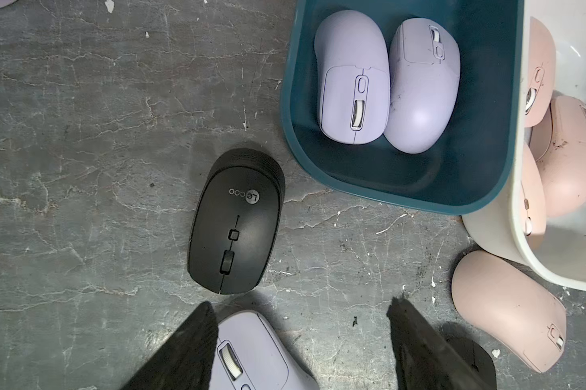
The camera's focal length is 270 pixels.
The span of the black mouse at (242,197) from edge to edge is 5.7 cm.
